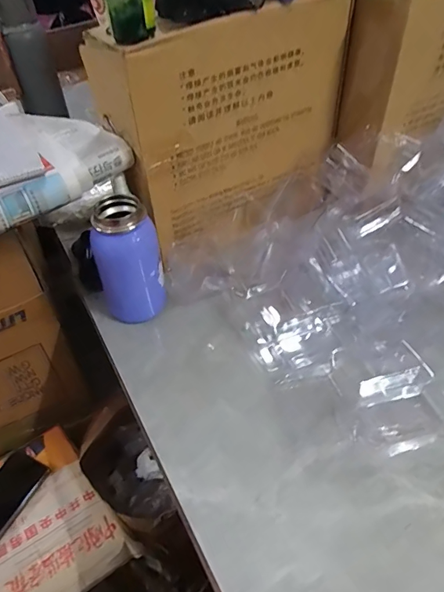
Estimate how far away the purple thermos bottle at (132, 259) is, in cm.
49.6
